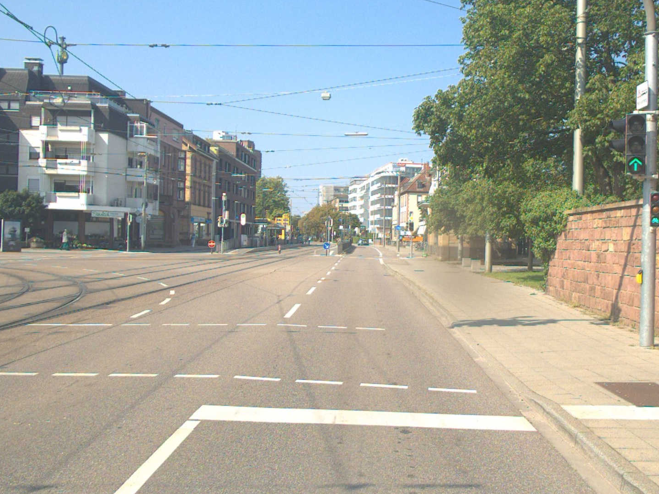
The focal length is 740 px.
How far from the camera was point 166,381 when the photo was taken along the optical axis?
7.85m

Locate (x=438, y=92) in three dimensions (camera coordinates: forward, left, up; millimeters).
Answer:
(21548, -3226, 4342)

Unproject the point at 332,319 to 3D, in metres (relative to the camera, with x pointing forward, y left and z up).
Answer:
(13.83, -0.06, -1.29)

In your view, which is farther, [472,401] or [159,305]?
[159,305]

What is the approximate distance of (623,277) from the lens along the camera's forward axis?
13202 mm

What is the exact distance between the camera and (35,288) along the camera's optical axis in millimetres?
21674

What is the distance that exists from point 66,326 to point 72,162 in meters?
56.5

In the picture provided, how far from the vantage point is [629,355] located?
945cm

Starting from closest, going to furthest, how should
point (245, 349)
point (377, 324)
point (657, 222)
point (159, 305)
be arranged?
point (245, 349) < point (657, 222) < point (377, 324) < point (159, 305)

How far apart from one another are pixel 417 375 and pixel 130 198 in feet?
227

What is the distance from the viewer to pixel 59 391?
24.1 ft

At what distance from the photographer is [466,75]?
20.9 metres

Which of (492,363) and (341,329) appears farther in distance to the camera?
(341,329)

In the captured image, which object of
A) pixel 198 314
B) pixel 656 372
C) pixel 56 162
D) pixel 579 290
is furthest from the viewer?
pixel 56 162

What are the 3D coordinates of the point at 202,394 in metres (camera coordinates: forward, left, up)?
(7.20, 1.22, -1.35)

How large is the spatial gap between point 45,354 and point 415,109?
1620 cm

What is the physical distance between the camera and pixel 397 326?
43.2 ft

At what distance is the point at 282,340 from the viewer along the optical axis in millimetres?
10913

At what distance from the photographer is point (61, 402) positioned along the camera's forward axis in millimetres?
6917

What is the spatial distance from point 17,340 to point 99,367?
3078mm

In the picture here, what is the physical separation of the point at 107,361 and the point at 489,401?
4.68m

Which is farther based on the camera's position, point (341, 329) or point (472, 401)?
point (341, 329)

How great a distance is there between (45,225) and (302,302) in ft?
185
